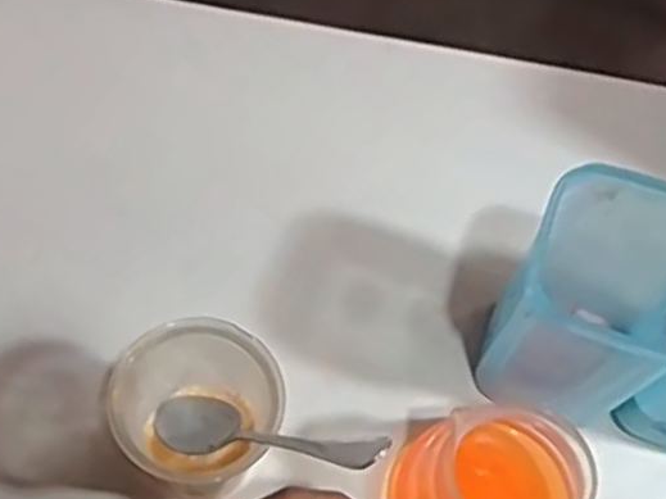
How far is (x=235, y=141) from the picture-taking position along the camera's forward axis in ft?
2.279

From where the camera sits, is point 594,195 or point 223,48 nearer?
point 594,195

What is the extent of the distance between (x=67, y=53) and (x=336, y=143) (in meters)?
0.207

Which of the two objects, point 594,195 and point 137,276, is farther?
point 137,276

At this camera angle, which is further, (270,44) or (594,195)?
(270,44)

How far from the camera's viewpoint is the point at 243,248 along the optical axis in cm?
68.4

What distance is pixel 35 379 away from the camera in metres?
0.560

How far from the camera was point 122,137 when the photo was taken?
25.97 inches

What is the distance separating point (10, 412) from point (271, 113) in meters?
0.294

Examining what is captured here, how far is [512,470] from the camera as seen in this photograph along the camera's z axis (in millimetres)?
556

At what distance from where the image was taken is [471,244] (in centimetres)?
63.0

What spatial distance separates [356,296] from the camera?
0.611m

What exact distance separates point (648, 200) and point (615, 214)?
0.020 metres

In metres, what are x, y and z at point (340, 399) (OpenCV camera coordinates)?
(0.004, 0.095, 0.580)

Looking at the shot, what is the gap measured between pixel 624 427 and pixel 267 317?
0.229 meters

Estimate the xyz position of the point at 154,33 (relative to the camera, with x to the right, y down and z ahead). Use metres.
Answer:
(-0.130, -0.153, 0.674)

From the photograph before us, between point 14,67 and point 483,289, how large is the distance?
1.181 ft

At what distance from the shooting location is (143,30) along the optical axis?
0.675 m

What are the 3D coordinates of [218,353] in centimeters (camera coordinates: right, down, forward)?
(-6.7, 6.1, 53.2)

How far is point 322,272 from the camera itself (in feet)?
2.018

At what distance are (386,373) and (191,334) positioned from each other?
0.506ft
